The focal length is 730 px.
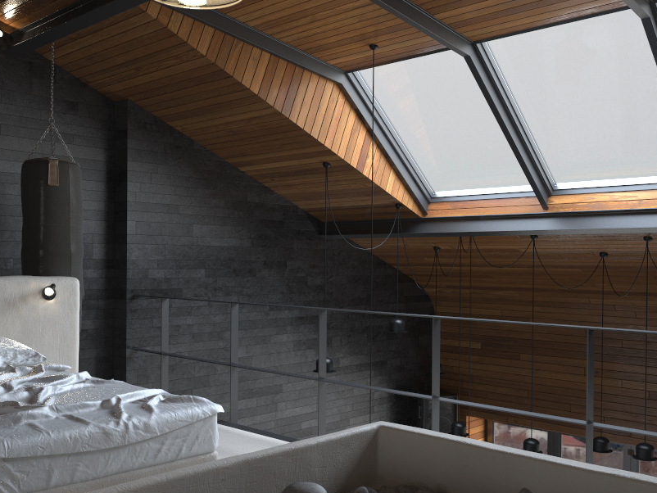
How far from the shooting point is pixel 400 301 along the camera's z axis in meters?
9.19

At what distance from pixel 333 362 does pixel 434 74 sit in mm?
3644

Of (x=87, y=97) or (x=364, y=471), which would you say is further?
(x=87, y=97)

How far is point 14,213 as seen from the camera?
588 centimetres

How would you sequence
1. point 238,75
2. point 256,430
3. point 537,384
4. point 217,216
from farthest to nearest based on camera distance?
point 537,384 → point 217,216 → point 238,75 → point 256,430

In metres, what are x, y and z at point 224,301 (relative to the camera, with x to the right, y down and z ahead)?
(-0.79, 0.42, 5.55)

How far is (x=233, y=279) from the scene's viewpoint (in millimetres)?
7256

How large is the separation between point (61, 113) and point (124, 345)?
2.05 m

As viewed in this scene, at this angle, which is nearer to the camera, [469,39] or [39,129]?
[469,39]

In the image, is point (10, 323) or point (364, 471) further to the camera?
point (10, 323)

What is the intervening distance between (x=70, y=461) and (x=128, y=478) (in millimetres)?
246

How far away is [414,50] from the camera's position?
18.8 ft

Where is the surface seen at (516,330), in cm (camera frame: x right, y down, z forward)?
(232, 104, 889)

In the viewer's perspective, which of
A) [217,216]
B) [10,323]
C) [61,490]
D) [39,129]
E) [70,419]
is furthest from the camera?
[217,216]

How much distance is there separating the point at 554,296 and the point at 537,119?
3.04 meters

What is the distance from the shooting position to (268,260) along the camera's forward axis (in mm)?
7586

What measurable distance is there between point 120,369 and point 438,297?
179 inches

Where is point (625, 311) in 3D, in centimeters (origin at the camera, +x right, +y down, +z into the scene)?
(325, 71, 787)

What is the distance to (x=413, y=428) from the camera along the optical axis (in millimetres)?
2771

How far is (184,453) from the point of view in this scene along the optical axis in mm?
2868

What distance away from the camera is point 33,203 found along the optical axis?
207 inches

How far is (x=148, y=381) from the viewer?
654 centimetres

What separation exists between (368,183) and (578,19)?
8.12 feet
